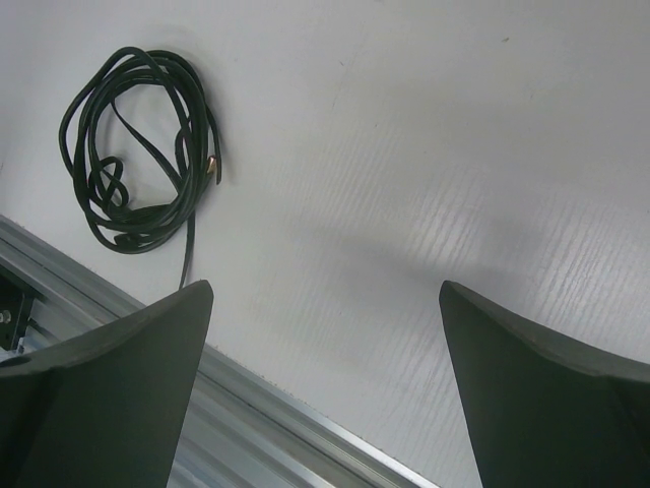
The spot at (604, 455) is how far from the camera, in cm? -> approx. 6 centimetres
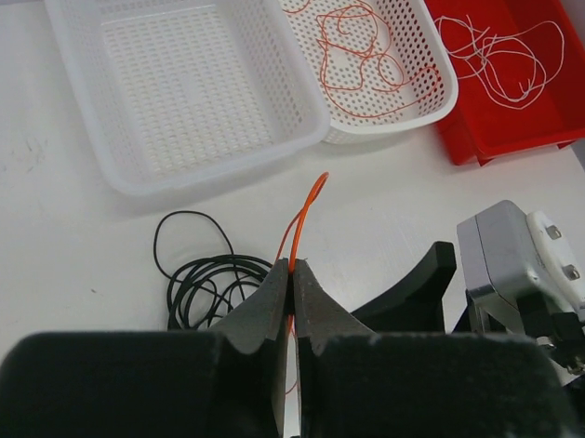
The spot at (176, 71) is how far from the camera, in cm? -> approx. 53 centimetres
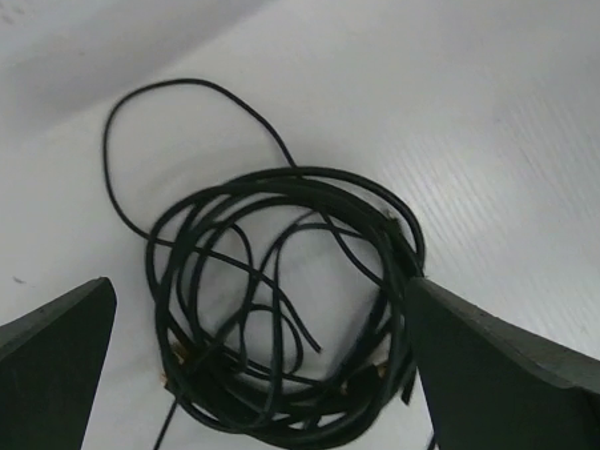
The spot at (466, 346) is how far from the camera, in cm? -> approx. 11 centimetres
